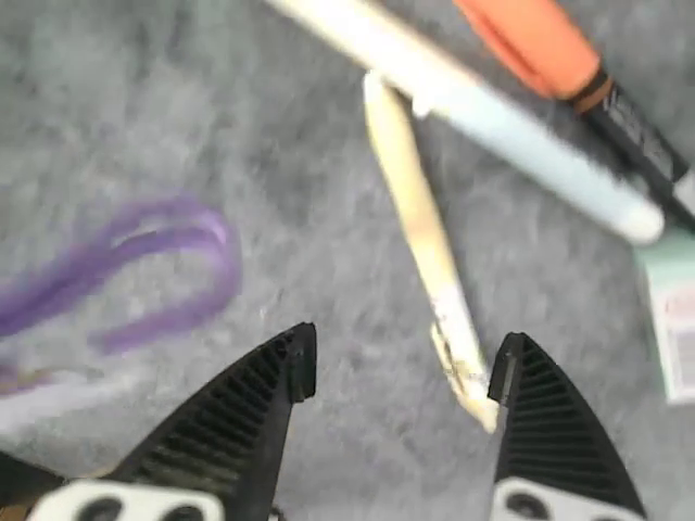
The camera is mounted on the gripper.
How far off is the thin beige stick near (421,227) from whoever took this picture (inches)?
6.2 inches
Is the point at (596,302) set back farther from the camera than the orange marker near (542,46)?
Yes
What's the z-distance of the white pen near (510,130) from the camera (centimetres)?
13.6 centimetres
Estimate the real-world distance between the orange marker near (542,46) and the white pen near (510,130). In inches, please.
0.9 inches
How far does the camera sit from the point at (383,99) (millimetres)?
138 millimetres
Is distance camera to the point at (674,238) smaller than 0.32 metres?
Yes
